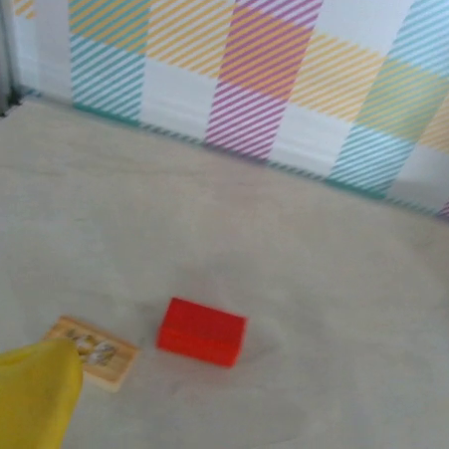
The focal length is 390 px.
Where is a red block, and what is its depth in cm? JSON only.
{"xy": [201, 333], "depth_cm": 28.5}
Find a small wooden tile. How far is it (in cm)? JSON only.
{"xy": [94, 350], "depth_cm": 26.6}
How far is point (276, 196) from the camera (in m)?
0.467
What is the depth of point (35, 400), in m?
0.077
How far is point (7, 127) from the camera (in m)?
0.416
